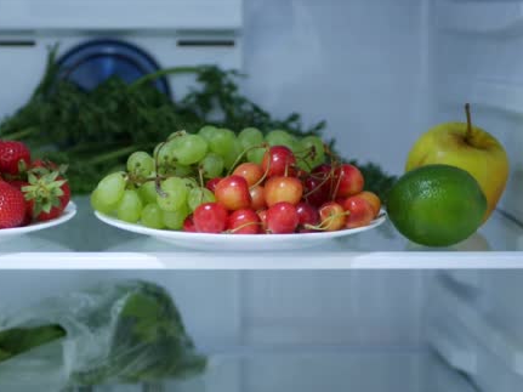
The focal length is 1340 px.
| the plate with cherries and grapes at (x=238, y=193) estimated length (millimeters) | 194 |
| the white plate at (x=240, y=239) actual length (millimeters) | 184 |
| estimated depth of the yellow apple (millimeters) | 978 |
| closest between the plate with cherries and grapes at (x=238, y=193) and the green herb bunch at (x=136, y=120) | plate with cherries and grapes |
